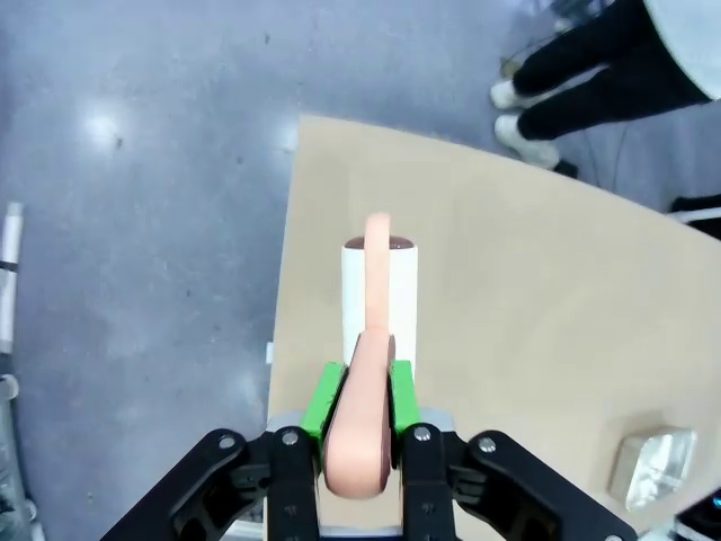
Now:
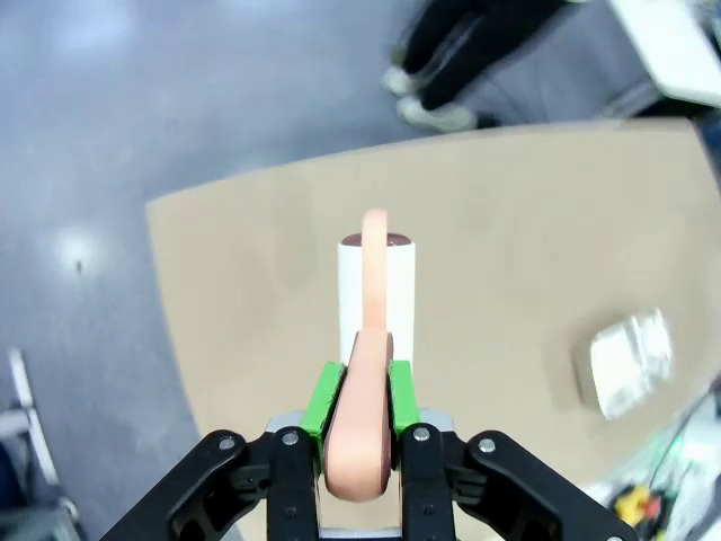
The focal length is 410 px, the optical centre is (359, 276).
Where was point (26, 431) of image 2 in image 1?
[1, 291]
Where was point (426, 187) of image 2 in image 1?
[571, 232]
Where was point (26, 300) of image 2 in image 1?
[48, 156]
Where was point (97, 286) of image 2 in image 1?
[130, 171]
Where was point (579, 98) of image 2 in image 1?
[648, 183]
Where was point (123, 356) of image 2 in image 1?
[130, 253]
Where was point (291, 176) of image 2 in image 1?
[462, 162]
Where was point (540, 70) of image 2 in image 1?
[626, 142]
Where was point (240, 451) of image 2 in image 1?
on the gripper
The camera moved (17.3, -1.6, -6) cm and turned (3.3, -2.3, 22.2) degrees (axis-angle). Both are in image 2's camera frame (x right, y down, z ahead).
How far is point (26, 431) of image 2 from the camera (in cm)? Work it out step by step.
Match in image 1: (1, 291)
Lens distortion: too large to triangulate
Depth by eye ≈ 104.1 cm
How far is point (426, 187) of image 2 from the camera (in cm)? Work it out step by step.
Match in image 1: (571, 232)
Lens distortion: too large to triangulate
Depth by eye ≈ 55.5 cm
